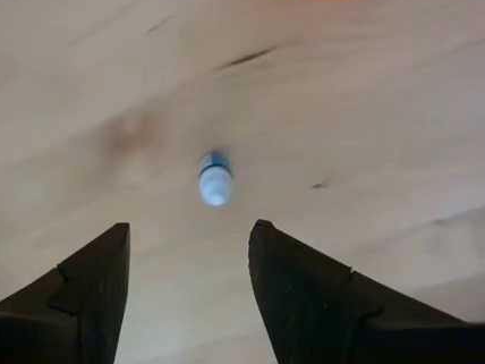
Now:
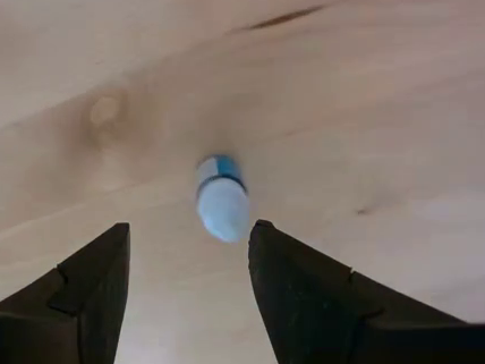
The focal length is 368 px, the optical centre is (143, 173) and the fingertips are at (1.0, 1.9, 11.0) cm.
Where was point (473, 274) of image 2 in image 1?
[403, 227]
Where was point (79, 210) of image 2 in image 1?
[113, 198]
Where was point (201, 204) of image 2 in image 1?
[200, 186]
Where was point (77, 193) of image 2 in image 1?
[112, 186]
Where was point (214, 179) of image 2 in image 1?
[209, 168]
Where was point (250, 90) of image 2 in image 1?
[233, 105]
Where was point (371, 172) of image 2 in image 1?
[323, 157]
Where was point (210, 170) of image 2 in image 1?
[207, 162]
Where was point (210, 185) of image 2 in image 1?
[206, 172]
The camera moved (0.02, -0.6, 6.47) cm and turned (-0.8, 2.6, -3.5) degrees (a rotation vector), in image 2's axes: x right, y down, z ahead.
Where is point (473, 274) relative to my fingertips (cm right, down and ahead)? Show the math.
Same point in image 1: (403, 227)
Lens distortion: small
Corrected for the turn = (403, 227) rotated by (0.8, -2.6, 3.5) degrees = (375, 235)
Disparity in x = 375 − 473 = -98 px
Pixels from centre = 375 − 143 = 232 px
Depth = (focal length × move right − pixels from centre × move ahead) ÷ disparity = (368 × 0.02 − 232 × 6.47) ÷ (-98) = (7.36 − 1501.04) ÷ (-98) = -1493.68 ÷ (-98) = 15.2 cm
Right of the camera ≈ 13.8 cm
Down from the camera ≈ 4.2 cm
Offset = (right, down, depth) − fingertips = (13.8, 4.2, 15.2) − (1.0, 1.9, 11.0) = (12.8, 2.3, 4.2) cm
Would the fingertips close on that exact spot? no
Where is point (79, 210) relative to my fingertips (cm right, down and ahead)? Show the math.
Same point in image 1: (113, 198)
Lens distortion: small
Corrected for the turn = (113, 198) rotated by (0.8, -2.6, 3.5) degrees = (95, 191)
Disparity in y = 191 − 210 = -19 px
Pixels from centre = 191 − 173 = 18 px
Depth = (focal length × move down − pixels from centre × move ahead) ÷ disparity = (368 × (-0.6) − 18 × 6.47) ÷ (-19) = (-220.8 − 116.46) ÷ (-19) = -337.26 ÷ (-19) = 17.8 cm
Right of the camera = (x − centre x) × depth ÷ focal length = (79 − 143) × 17.8 ÷ 368 = -3.1 cm
Down from the camera = (y − centre y) × depth ÷ focal length = (210 − 173) × 17.8 ÷ 368 = 1.8 cm
Offset = (right, down, depth) − fingertips = (-3.1, 1.8, 17.8) − (1.0, 1.9, 11.0) = (-4.1, -0.1, 6.8) cm
Would the fingertips close on that exact spot? no
